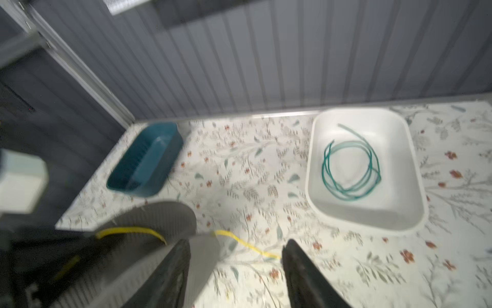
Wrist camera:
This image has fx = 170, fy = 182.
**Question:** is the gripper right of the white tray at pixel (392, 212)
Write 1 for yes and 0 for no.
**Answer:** 0

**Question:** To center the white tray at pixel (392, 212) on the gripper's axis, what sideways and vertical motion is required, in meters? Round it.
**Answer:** Move the gripper 0.27m right and 0.14m down.

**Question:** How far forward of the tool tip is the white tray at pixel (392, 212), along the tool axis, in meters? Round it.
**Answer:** 0.16m from the fingertips.

